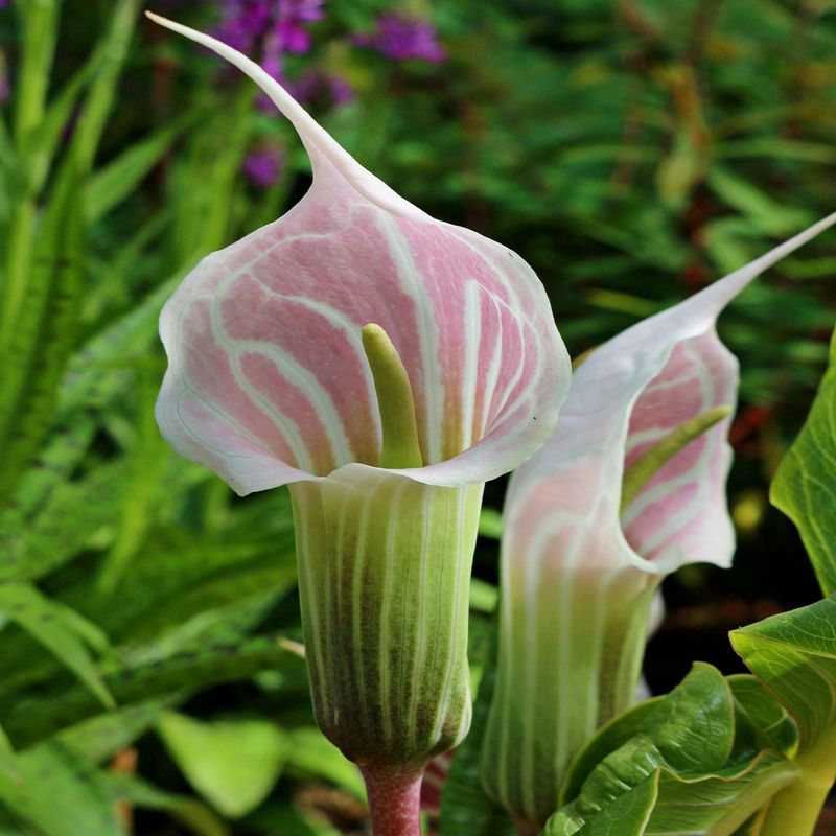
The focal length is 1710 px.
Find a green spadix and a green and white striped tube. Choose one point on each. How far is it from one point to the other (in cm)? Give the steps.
Green spadix: at (392, 400), depth ~ 33.5 cm
Green and white striped tube: at (387, 611), depth ~ 32.2 cm
Difference in the image plane ~ 4.0 cm
Depth difference = 33.5 - 32.2 = 1.3 cm
Distance = sqrt(difference in the image plane**2 + depth difference**2) = sqrt(4.0**2 + 1.3**2) = 4.2 cm
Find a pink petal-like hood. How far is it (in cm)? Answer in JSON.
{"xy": [309, 325], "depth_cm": 34.3}
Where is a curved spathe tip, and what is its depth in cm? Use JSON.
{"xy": [302, 124], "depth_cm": 29.8}
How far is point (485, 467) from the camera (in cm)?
30.9
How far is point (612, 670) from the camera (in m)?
0.368
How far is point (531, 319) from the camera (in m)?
0.327
